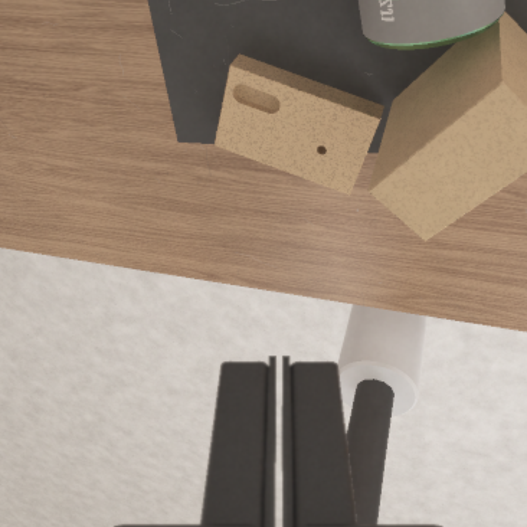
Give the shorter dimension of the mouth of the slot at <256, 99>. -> 0.6 in
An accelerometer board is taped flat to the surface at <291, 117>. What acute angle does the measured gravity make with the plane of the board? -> 90 deg
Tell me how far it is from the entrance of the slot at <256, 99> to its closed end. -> 0.3 in
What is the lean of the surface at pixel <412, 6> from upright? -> 82 deg
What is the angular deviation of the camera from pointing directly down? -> 44 deg
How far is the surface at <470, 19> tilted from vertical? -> 56 deg
